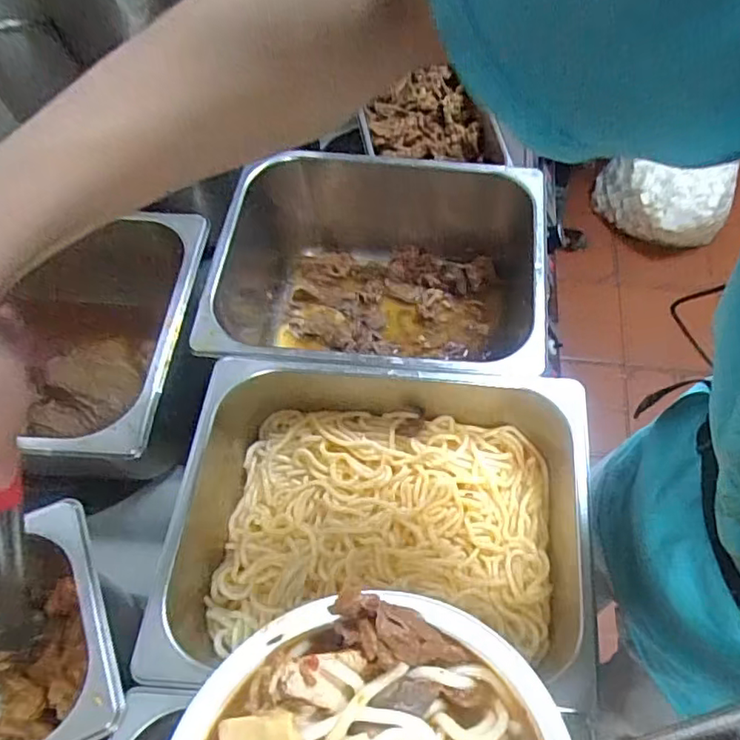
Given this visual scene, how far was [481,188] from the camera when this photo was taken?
2.183 ft

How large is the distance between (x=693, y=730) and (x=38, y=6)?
73.0 centimetres

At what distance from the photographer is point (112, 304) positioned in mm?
741

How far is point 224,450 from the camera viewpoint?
57.5 cm

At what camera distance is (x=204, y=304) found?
1.846ft

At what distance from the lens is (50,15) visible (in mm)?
559

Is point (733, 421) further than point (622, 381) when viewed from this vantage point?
No

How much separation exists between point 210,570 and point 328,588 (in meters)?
0.103

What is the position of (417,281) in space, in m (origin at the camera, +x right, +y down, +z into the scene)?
(0.061, -0.108, 0.737)

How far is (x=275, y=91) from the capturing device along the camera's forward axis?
29.3 cm

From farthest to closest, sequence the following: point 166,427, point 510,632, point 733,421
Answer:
point 166,427 → point 510,632 → point 733,421

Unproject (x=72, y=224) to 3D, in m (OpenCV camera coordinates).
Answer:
(-0.129, -0.063, 0.279)

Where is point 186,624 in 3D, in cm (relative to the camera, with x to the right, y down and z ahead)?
(-14.3, 20.0, 47.1)

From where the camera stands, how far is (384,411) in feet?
1.841

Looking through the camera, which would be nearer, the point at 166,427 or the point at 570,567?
the point at 570,567

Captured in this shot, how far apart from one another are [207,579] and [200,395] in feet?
0.695

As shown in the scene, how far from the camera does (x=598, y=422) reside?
1639mm

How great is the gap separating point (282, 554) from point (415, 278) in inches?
14.91

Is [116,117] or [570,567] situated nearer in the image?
[116,117]

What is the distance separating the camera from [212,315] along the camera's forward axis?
563 mm

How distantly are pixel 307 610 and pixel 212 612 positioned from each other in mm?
252

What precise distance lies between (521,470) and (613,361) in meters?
1.246

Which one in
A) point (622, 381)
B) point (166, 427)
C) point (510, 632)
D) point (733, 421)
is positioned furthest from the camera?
point (622, 381)
